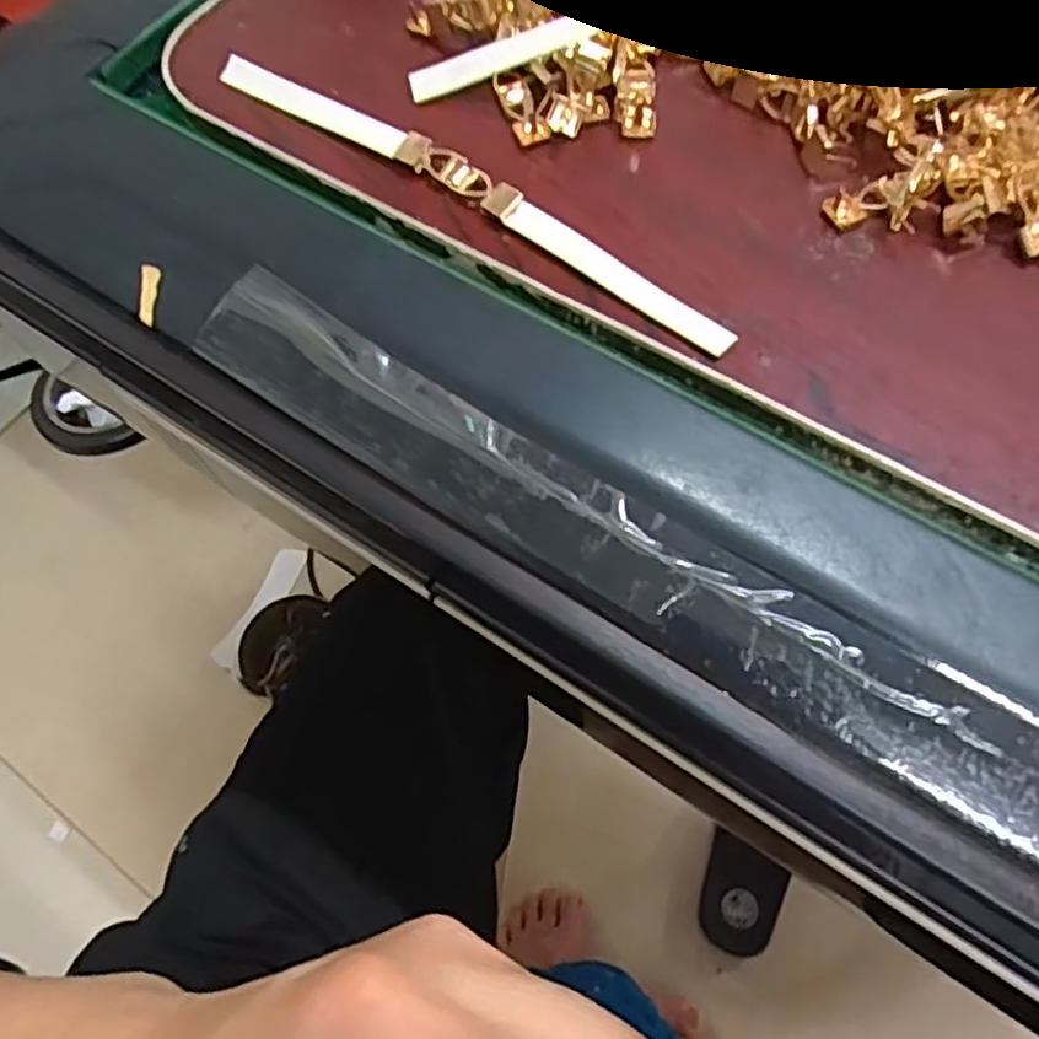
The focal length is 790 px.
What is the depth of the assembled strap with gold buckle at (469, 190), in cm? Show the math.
Edges: (227, 55), (736, 341)
Physical size ≈ 19.7 cm
Apparent size = √((736 − 227)² + (341 − 55)²) = 584 px
Depth = focal length × physical size / apparent size = 790 × 19.7 / 584 = 26.6 cm
